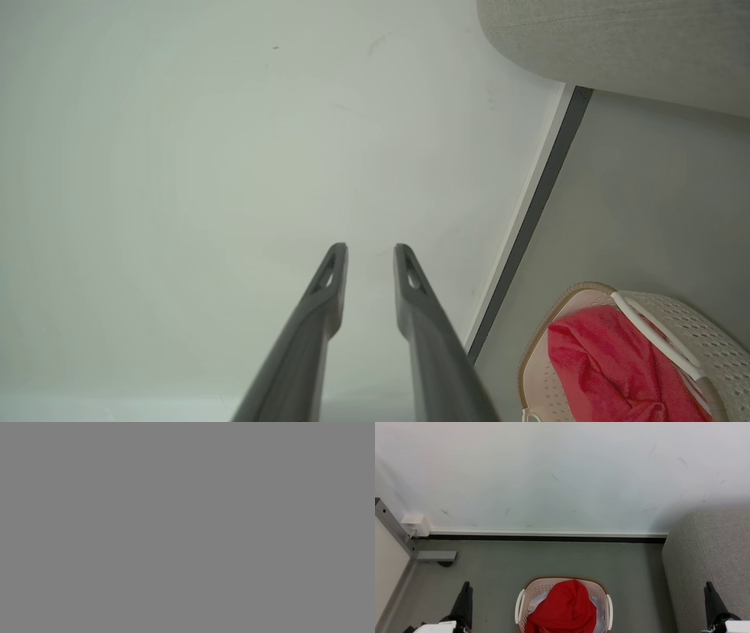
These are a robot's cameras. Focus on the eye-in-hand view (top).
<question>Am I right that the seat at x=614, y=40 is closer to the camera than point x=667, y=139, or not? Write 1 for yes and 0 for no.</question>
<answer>1</answer>
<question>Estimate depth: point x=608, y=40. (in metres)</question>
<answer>About 0.193 metres</answer>
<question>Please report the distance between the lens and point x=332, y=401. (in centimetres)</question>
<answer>About 96.4 centimetres</answer>
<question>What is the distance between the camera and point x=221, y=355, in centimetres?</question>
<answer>About 83.1 centimetres</answer>
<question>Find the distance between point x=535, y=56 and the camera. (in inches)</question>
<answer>About 11.5 inches</answer>
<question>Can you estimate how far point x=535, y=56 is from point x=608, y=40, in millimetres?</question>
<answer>About 110 millimetres</answer>
